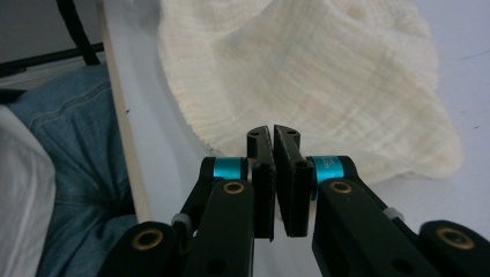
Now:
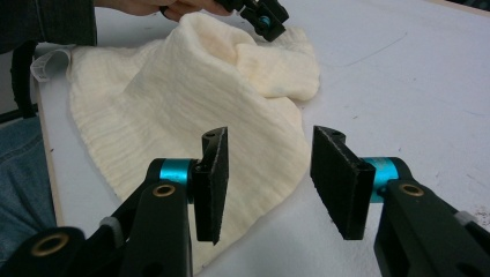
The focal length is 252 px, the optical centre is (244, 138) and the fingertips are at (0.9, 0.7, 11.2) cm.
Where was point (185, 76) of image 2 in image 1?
[309, 36]
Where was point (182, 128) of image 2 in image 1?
[287, 98]
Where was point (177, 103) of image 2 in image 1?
[287, 69]
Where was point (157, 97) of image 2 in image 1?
[255, 61]
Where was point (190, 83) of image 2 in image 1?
[314, 45]
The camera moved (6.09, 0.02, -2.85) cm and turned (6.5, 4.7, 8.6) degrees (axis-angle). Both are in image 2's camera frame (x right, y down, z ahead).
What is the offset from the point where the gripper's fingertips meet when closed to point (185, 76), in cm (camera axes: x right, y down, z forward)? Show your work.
In image 1: (309, 36)
Lens distortion: small
Without the rotation = (309, 36) rotated by (-6.5, -4.7, -8.6) degrees = (272, 63)
Shift in x = 272 − 185 = 87 px
Pixels from centre = 272 − 244 = 28 px
Depth = (focal length × move right − pixels from centre × move ahead) ÷ shift = (252 × 6.09 − 28 × (-2.85)) ÷ 87 = (1534.68 − (-79.8)) ÷ 87 = 1614.48 ÷ 87 = 18.6 cm
Right of the camera = (x − centre x) × depth ÷ focal length = (185 − 244) × 18.6 ÷ 252 = -4.4 cm
Down from the camera = (y − centre y) × depth ÷ focal length = (76 − 138) × 18.6 ÷ 252 = -4.6 cm
Offset = (right, down, depth) − fingertips = (-4.4, -4.6, 18.6) − (0.9, 0.7, 11.2) = (-5.3, -5.3, 7.4) cm
Would the fingertips close on that exact spot? no
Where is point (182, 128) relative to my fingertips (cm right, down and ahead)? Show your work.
In image 1: (287, 98)
Lens distortion: small
Without the rotation = (287, 98) rotated by (-6.5, -4.7, -8.6) degrees = (261, 123)
Shift in x = 261 − 182 = 79 px
Pixels from centre = 261 − 244 = 17 px
Depth = (focal length × move right − pixels from centre × move ahead) ÷ shift = (252 × 6.09 − 17 × (-2.85)) ÷ 79 = (1534.68 − (-48.45)) ÷ 79 = 1583.13 ÷ 79 = 20.0 cm
Right of the camera = (x − centre x) × depth ÷ focal length = (182 − 244) × 20.0 ÷ 252 = -4.9 cm
Down from the camera = (y − centre y) × depth ÷ focal length = (128 − 138) × 20.0 ÷ 252 = -0.8 cm
Offset = (right, down, depth) − fingertips = (-4.9, -0.8, 20.0) − (0.9, 0.7, 11.2) = (-5.8, -1.5, 8.8) cm
Would the fingertips close on that exact spot? no
